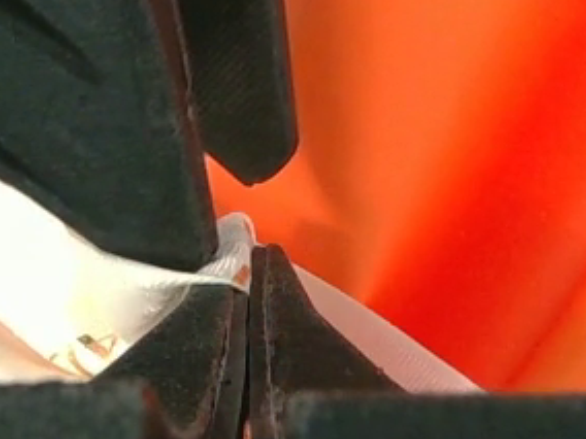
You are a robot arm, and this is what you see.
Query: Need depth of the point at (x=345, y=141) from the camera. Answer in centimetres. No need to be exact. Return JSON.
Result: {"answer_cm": 20}
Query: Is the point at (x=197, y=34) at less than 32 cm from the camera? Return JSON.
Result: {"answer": true}
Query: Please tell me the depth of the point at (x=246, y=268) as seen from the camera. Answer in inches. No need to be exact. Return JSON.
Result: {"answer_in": 5}
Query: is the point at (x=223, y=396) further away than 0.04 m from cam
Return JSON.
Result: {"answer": true}
